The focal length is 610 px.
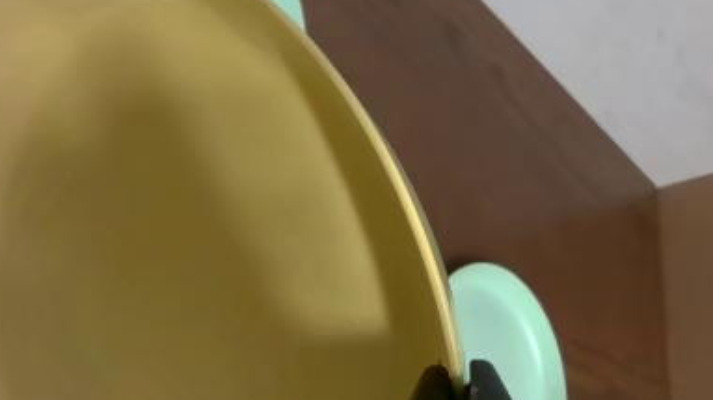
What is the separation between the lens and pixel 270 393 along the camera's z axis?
0.129 meters

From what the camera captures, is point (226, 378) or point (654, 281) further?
point (654, 281)

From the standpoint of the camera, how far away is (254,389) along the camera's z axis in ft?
0.429

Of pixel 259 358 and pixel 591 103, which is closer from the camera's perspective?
pixel 259 358

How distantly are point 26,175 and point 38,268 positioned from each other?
22 millimetres

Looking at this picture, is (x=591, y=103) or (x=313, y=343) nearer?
(x=313, y=343)

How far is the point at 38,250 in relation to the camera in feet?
0.513

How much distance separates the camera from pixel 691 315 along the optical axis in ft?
2.336

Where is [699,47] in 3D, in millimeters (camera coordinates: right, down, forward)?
(376, -168, 615)

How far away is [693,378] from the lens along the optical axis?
678mm

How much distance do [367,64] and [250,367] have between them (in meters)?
0.378

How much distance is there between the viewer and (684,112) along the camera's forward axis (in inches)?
27.62

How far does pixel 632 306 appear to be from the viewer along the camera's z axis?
0.684 m

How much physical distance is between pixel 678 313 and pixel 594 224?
184 mm

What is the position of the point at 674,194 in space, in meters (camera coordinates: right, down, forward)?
(0.451, -0.008, 0.802)

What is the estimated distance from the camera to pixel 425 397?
80mm

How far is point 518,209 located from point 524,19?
0.715 ft
